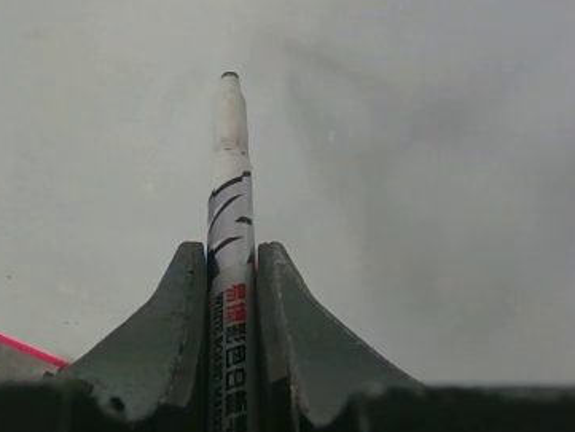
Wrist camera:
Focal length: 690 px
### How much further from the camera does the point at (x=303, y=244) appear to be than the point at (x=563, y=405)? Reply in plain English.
Around 20.6cm, I think.

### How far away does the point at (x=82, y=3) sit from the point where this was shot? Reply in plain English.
Around 21.5cm.

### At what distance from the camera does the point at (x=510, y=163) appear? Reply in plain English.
The camera is 19.5cm from the point at (x=510, y=163).

